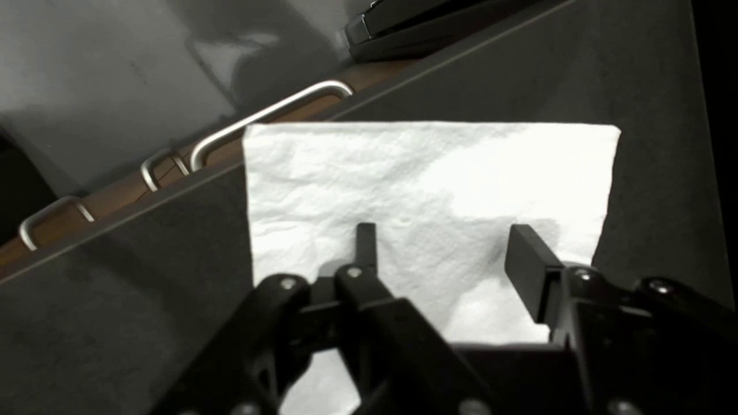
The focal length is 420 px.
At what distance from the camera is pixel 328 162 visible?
15.2 centimetres

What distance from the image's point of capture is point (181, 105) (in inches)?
36.36

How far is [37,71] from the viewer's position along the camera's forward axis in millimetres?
853

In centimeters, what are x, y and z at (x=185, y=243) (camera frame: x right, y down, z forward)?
(-6.7, 1.3, 15.4)

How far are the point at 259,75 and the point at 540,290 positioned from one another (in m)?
0.907

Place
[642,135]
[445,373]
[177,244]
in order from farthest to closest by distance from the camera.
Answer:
[642,135], [177,244], [445,373]

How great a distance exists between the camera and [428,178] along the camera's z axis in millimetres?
160

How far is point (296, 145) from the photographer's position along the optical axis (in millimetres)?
149

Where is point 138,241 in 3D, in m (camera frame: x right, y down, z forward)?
(-0.082, 0.012, 0.151)

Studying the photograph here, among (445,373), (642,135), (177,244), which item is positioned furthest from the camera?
(642,135)

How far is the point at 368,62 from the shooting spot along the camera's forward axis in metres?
0.812

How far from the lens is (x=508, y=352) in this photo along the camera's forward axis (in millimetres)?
94

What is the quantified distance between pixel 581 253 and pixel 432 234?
2.77 inches

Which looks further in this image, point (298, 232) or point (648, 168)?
point (648, 168)

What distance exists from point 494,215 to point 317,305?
85 millimetres

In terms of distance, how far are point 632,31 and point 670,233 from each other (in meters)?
0.095

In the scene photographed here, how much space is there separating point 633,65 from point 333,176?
12.8cm

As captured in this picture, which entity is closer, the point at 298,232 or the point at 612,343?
the point at 612,343

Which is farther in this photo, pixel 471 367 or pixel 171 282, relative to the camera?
pixel 171 282

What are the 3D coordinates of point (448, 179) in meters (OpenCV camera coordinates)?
(0.030, -0.011, 0.162)

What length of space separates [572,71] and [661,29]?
0.040m

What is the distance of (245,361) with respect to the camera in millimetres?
87

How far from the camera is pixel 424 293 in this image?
0.574 feet
